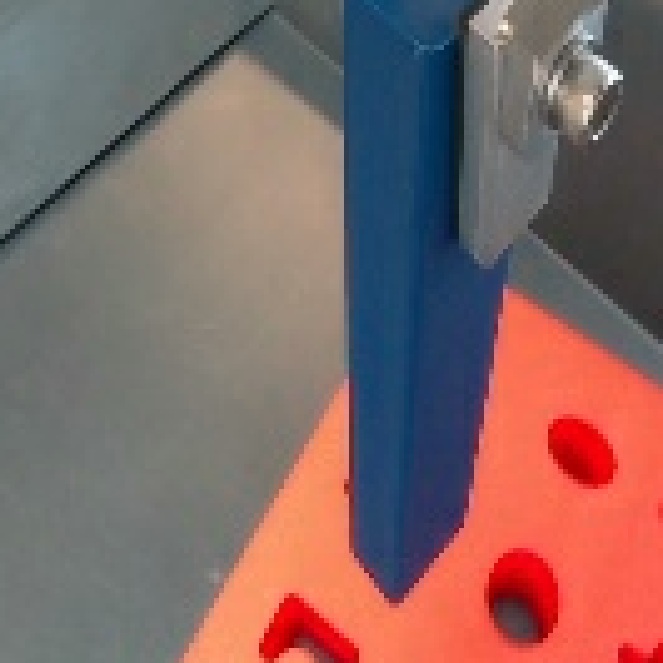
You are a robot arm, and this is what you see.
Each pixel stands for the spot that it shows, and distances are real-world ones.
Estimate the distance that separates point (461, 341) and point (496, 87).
65 mm
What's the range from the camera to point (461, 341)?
174 mm
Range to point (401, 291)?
153 mm
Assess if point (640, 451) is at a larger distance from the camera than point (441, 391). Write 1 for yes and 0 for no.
1
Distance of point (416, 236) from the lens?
142 mm
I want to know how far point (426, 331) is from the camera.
161 mm
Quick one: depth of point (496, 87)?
116 mm
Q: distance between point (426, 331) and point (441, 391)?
22 mm
